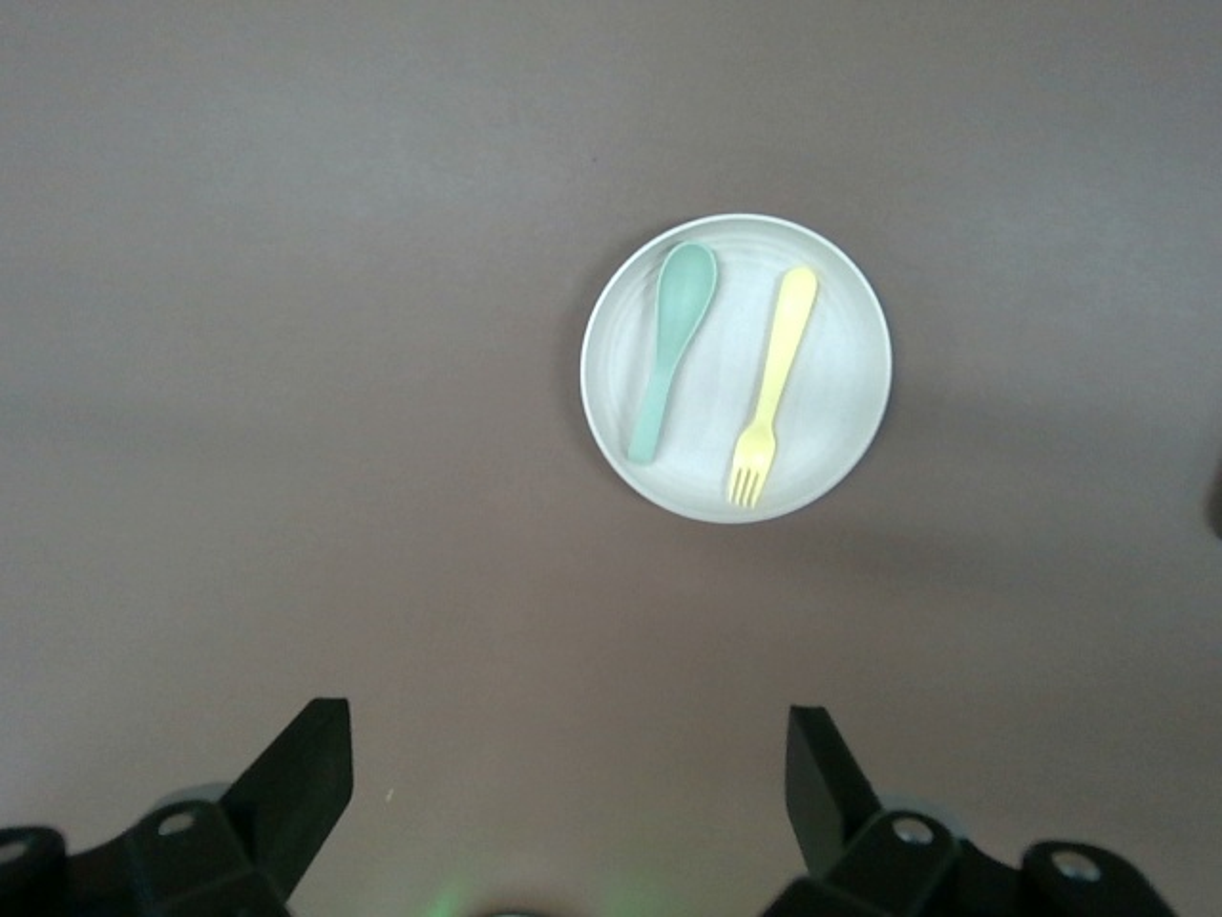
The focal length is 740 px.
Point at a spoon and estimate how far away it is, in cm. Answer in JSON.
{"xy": [673, 342], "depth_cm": 49.0}
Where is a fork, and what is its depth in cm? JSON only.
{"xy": [776, 383], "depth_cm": 49.6}
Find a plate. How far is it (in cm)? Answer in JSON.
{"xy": [842, 363], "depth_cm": 49.8}
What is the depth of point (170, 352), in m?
0.519
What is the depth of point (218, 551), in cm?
55.6
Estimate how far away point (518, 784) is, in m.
0.596
